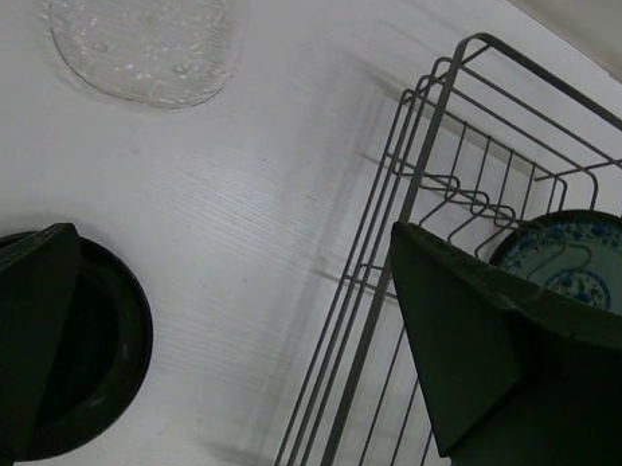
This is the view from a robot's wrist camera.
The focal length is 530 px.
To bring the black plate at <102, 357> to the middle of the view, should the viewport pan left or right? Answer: left
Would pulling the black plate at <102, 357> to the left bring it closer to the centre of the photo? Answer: no
